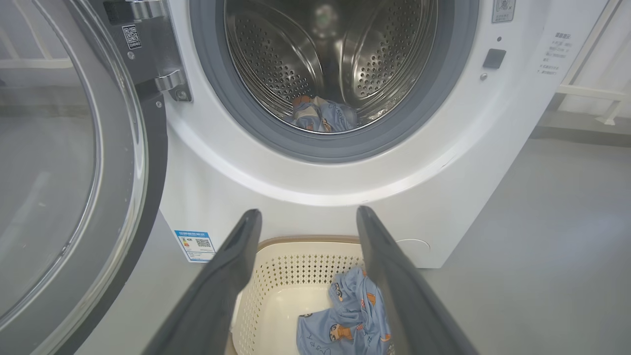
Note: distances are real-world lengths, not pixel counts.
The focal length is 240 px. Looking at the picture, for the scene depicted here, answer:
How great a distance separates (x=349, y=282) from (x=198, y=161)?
33.7 centimetres

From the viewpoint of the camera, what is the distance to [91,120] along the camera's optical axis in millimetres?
190

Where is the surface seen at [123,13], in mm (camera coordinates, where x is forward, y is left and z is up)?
(207, 173, 144)

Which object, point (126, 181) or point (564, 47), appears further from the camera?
point (564, 47)

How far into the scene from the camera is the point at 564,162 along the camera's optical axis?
942mm

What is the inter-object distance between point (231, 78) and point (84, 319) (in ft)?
0.894

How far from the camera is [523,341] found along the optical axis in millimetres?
427

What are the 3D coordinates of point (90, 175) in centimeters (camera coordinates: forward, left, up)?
(20.1, 19.4, -0.3)

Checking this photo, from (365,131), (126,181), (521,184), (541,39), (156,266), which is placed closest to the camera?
(126,181)

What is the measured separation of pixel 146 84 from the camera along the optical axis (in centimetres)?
24.5

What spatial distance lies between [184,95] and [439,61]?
0.328 meters

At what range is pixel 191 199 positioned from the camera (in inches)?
16.06

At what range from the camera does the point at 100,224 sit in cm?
20.0

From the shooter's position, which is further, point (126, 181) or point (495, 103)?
point (495, 103)

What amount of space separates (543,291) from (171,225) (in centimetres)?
80.1

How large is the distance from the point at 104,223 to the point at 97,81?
117 millimetres

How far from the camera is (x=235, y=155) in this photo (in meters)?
0.369

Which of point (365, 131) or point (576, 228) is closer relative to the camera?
point (365, 131)

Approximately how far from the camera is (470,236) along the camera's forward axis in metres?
0.629

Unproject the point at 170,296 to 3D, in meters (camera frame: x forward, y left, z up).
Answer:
(0.486, 0.298, -0.257)

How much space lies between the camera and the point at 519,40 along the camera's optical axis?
10.39 inches

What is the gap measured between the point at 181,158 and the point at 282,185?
160 mm

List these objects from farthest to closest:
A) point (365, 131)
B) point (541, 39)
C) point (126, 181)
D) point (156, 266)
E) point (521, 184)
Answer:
point (521, 184) > point (156, 266) > point (365, 131) > point (541, 39) > point (126, 181)
